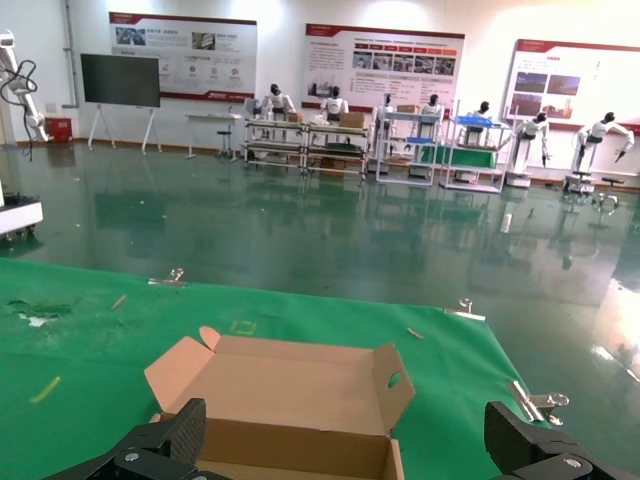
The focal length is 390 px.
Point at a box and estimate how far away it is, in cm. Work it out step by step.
Position in the image: (298, 410)
Edges: (156, 397), (397, 420)
Apparent span = sqrt((397 - 156)^2 + (420 - 397)^2) = 242 px
Physical span ≈ 25.3 cm
Distance from the camera = focal length * physical span / apparent span = 390 * 25.3 / 242 = 40.8 cm
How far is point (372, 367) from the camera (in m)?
0.55
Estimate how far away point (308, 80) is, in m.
6.14
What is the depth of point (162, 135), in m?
6.44
